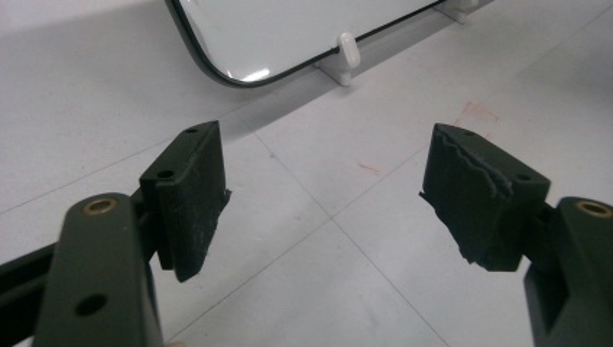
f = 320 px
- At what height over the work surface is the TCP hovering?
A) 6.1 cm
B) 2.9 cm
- A
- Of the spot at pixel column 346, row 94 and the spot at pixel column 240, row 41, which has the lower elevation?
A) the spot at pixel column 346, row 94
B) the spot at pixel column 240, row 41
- A
